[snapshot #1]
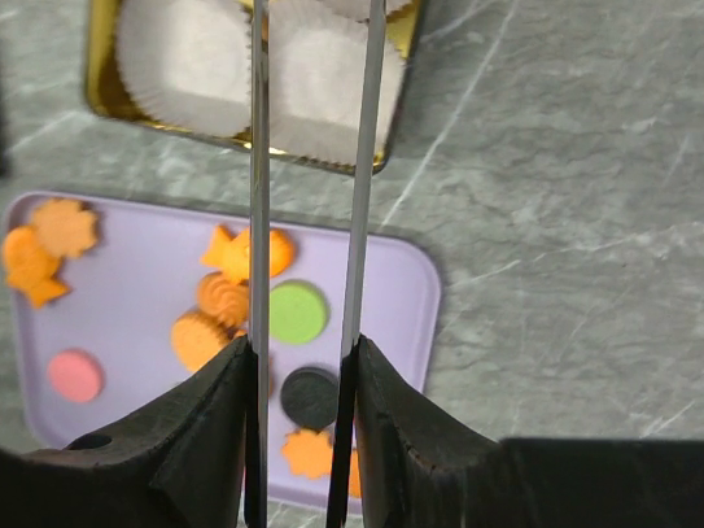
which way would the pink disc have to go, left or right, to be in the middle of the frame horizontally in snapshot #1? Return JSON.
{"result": "right"}
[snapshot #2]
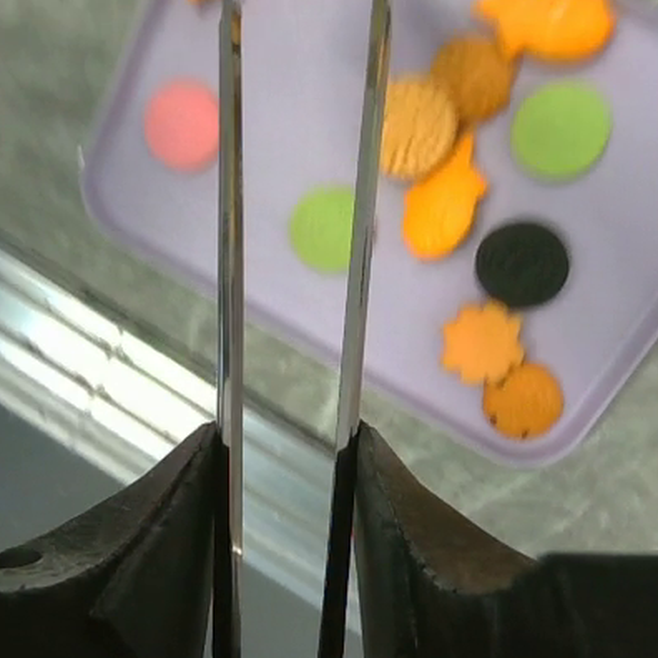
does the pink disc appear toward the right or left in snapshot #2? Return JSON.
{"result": "left"}
